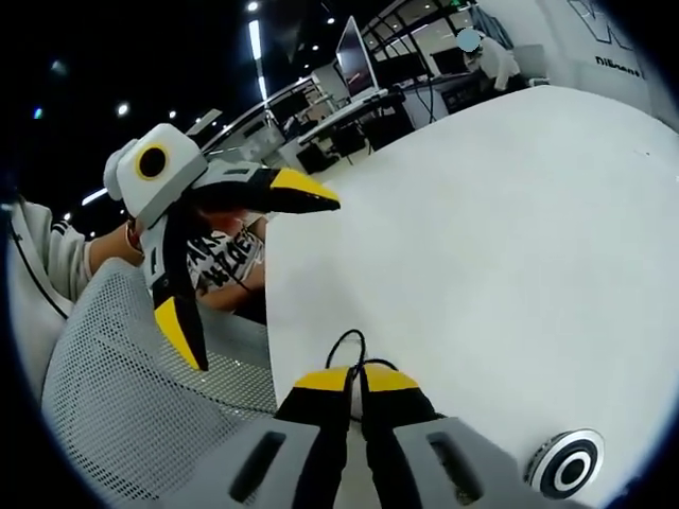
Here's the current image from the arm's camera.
> Let me know the depth of point (419, 162). [meters] Answer in a sentence.
Relative to the camera, point (419, 162) sits at a depth of 0.315 metres.
> Seen from the camera, which is farther off, point (492, 396) or point (383, 199)? Answer in a sentence.
Of point (492, 396) and point (383, 199), the one sitting further away is point (383, 199).
> Determine the distance from point (383, 199) to point (419, 162). [meters] Answer in a sentence.
Measured in 3D, the distance from point (383, 199) to point (419, 162) is 0.104 metres.
> Tell me the distance from the camera to point (244, 120). [meters] Answer in a sentence.
In this image, the depth of point (244, 120) is roughly 3.989 metres.
